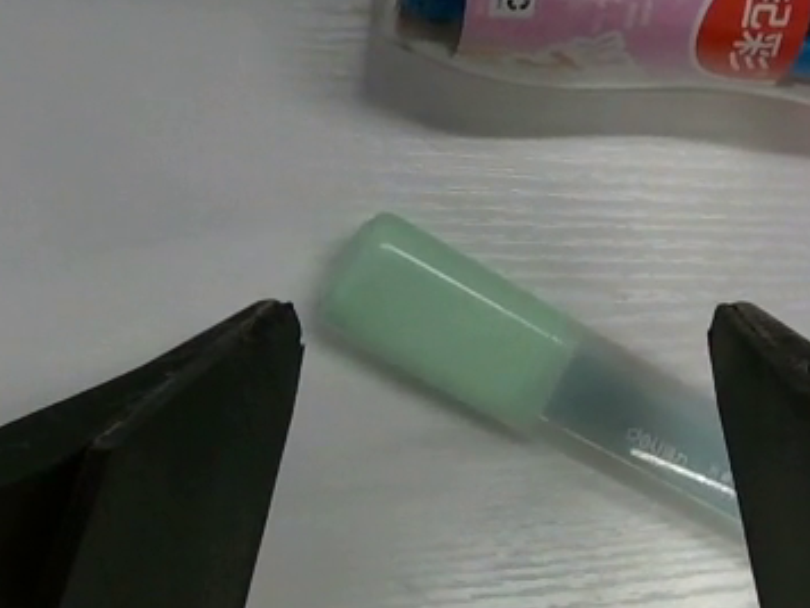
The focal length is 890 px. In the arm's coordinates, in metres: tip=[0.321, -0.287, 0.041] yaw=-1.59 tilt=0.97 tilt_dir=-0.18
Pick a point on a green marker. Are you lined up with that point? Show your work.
Green marker: at (406, 299)
Going straight down, the gripper lands at: (488, 316)
Error right in the picture ~ -0.014 m
Error up in the picture ~ 0.004 m
Picture right, in the arm's axes = (cos(yaw), sin(yaw)) = (cos(-1.59), sin(-1.59)) = (-0.019, -1.000)
Picture up, in the arm's axes = (-sin(yaw), cos(yaw)) = (1.000, -0.019)
Move = error right * picture right + error up * picture up = -0.014 * (-0.019, -1.000) + 0.004 * (1.000, -0.019) = (0.004, 0.014) m
New position = tip + move = (0.321, -0.287) + (0.004, 0.014) = (0.325, -0.273) m
Length of the move = sqrt(0.004**2 + 0.014**2) = 0.015 m
Lined up (within 0.02 m)? 0.015 < 0.02, so yes
